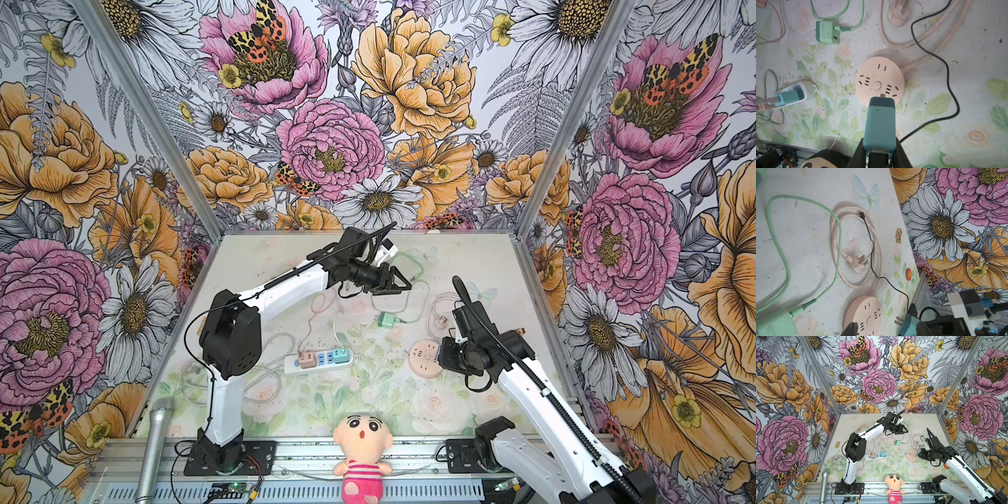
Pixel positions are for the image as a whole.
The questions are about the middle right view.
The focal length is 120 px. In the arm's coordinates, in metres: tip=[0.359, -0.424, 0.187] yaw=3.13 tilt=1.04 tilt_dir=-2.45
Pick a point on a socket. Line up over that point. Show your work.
Socket: at (867, 323)
Where the gripper would land: (807, 304)
Gap right in the picture ~ 0.120 m
Gap up in the picture ~ -0.058 m
Picture right, in the arm's axes = (cos(yaw), sin(yaw)) = (cos(3.13), sin(3.13)) = (-1.000, 0.012)
Picture up, in the arm's axes = (-sin(yaw), cos(yaw)) = (-0.012, -1.000)
Move = gap right * picture right + gap up * picture up = 0.120 * (-1.000, 0.012) + (-0.058) * (-0.012, -1.000) = (-0.119, 0.059) m
Target = tip + move = (0.359, -0.424) + (-0.119, 0.059) = (0.240, -0.365) m
Length of the move = sqrt((-0.119)**2 + 0.059**2) = 0.133 m
Already lined up (within 0.02 m)? 0.133 >= 0.02, so no
